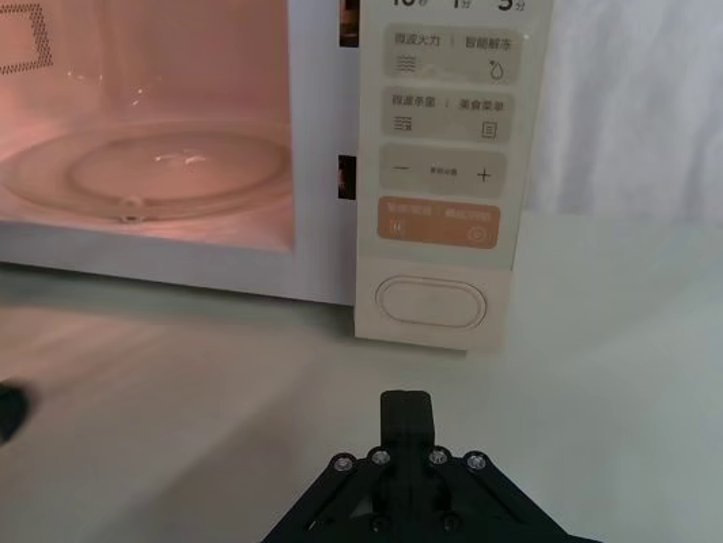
the button camera distance (centimeters):
27.9
est. length of the button (centimeters):
5.8
